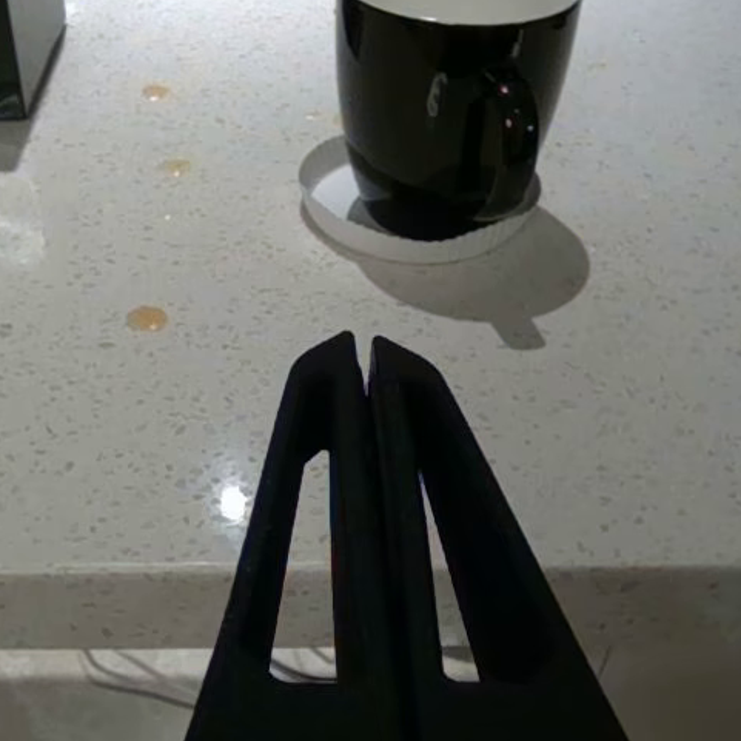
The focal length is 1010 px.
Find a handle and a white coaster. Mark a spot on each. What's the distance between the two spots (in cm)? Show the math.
Handle: at (512, 100), depth: about 34.7 cm
White coaster: at (327, 177), depth: about 43.6 cm
Gap in the image plane: about 5.9 cm
Depth gap = 43.6 - 34.7 = 8.9 cm
Total distance = sqrt(gap in the image plane^2 + depth gap^2) = sqrt(5.9^2 + 8.9^2) = 10.7 cm
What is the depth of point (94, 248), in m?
0.411
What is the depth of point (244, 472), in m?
0.318
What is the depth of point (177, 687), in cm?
122.6
